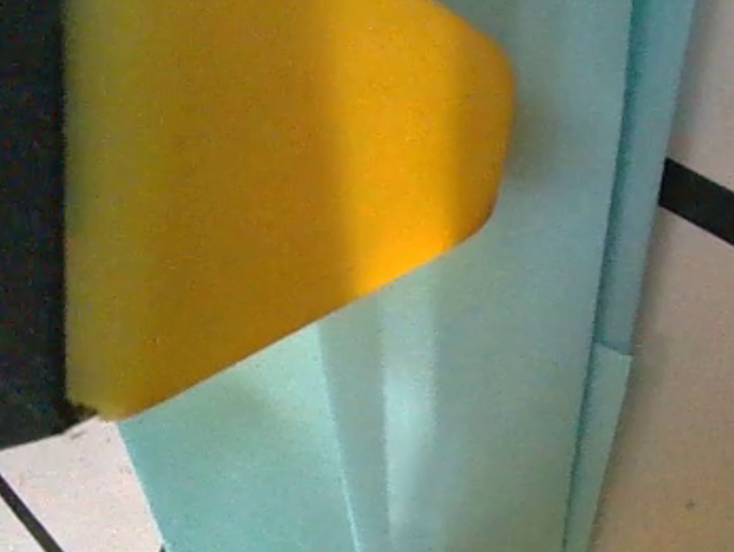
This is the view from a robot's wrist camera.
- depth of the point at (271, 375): 98mm
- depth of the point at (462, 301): 81mm
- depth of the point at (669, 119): 72mm
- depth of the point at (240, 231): 52mm
